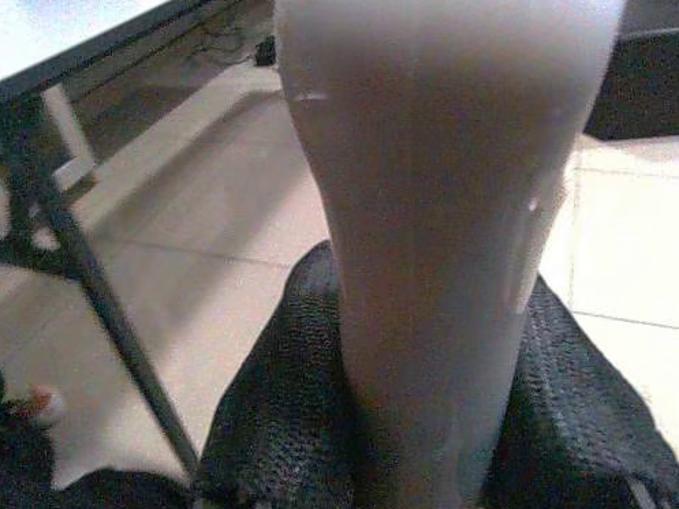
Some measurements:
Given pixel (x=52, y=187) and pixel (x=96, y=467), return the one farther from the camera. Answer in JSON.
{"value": "pixel (x=96, y=467)"}
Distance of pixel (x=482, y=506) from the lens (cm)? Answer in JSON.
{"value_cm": 7.2}
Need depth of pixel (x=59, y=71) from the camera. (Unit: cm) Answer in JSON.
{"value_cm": 48.9}
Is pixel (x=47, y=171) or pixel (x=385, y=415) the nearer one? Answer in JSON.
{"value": "pixel (x=385, y=415)"}
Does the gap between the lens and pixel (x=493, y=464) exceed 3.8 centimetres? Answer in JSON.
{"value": true}
